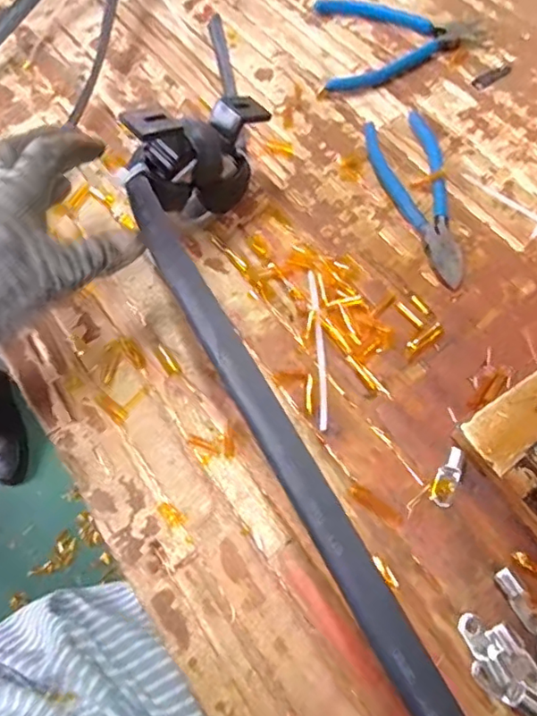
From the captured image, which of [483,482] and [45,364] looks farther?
[45,364]

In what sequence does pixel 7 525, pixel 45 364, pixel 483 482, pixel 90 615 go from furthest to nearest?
pixel 7 525 → pixel 90 615 → pixel 45 364 → pixel 483 482

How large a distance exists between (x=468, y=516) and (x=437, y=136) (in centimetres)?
28.3

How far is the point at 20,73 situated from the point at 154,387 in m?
0.333

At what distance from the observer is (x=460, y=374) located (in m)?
0.333

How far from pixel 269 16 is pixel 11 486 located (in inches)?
35.32

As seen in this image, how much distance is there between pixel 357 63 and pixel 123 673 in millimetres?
494

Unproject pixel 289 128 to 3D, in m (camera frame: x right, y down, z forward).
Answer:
(0.017, -0.181, 0.433)

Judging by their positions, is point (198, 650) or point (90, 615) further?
point (90, 615)

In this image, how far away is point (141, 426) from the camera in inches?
13.09

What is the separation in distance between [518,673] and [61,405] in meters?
0.283

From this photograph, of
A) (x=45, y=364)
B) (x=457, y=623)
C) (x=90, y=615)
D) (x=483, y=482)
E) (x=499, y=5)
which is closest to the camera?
(x=457, y=623)

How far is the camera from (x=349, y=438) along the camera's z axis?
1.059ft

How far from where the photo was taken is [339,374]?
33.8 centimetres

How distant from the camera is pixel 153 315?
0.367 m

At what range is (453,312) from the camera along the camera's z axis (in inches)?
13.85

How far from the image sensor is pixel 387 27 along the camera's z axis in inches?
18.69

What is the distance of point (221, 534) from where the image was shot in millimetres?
301

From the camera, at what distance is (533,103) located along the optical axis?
0.425 m

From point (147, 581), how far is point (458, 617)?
0.158 metres

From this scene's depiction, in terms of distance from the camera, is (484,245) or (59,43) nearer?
(484,245)

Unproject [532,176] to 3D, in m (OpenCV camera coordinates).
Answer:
(0.191, -0.132, 0.397)

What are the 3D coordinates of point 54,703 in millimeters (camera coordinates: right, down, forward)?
(-136, 219, 358)
